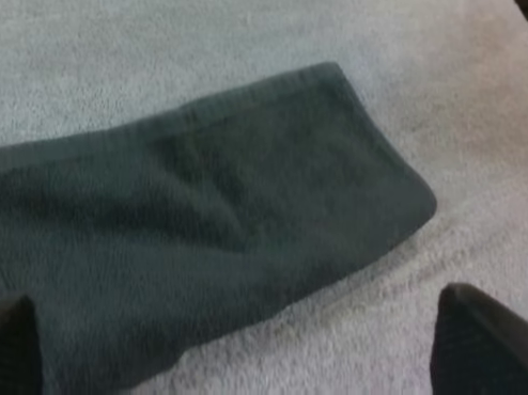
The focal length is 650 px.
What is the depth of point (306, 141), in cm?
42.5
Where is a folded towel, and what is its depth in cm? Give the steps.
Position in the image: (198, 224)
Edge pixels: (149, 117), (255, 322)
Span in pixels = sqrt((255 - 149)^2 + (322 - 117)^2) = 231 px
True span: about 13.1 cm
Distance = focal length * true span / span in pixels = 650 * 13.1 / 231 = 36.9 cm
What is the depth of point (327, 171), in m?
0.422
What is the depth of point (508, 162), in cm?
50.4
